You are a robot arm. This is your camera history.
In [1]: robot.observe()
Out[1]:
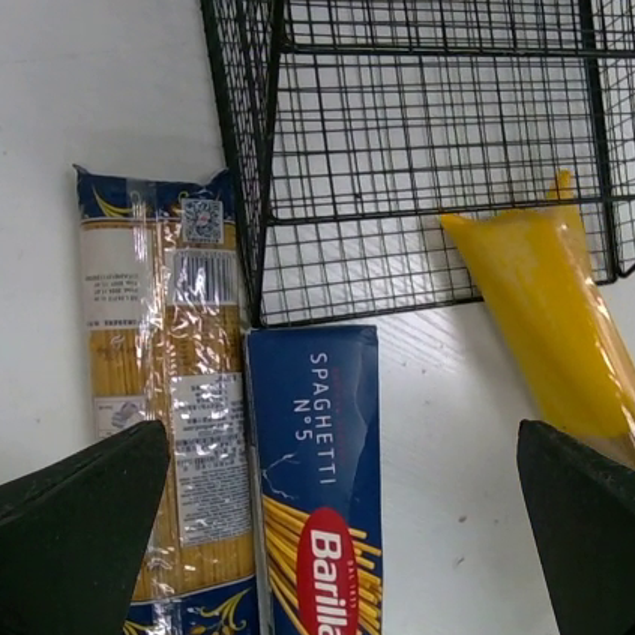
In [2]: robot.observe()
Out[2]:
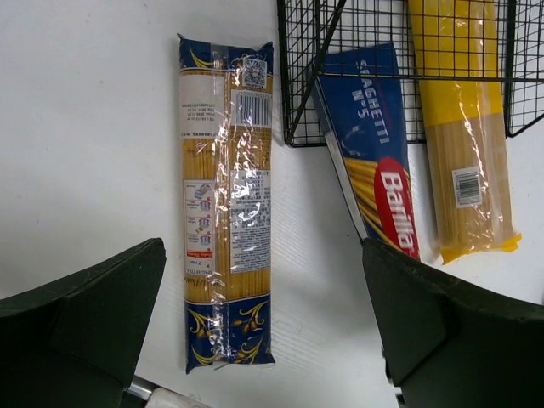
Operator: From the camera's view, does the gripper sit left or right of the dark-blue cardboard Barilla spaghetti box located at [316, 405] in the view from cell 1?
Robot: Right.
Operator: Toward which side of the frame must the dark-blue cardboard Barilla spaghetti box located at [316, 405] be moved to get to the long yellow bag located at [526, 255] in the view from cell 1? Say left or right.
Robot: Right.
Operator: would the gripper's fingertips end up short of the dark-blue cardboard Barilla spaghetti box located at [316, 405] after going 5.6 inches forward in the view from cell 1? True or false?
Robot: False.
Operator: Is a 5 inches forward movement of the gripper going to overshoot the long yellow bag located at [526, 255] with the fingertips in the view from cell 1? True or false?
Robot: False.
